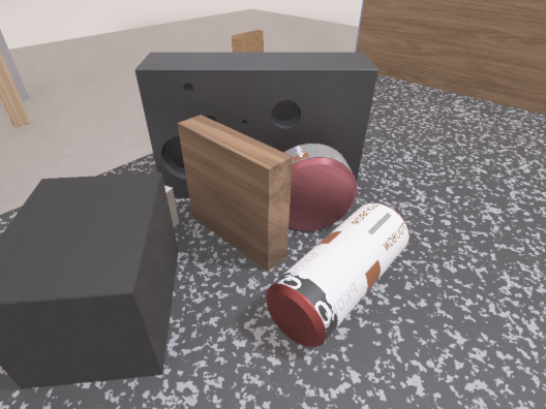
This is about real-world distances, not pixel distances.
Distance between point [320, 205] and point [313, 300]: 12 cm
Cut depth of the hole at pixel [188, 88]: 1 cm
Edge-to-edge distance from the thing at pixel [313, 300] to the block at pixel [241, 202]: 3 cm
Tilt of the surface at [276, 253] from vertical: 0 degrees
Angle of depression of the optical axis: 37 degrees
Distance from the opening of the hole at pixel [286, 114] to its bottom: 2 cm
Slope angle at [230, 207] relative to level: 90 degrees
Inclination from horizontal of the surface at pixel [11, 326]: 90 degrees
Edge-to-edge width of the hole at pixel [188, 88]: 1 cm
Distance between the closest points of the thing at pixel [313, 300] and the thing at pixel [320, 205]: 1 cm
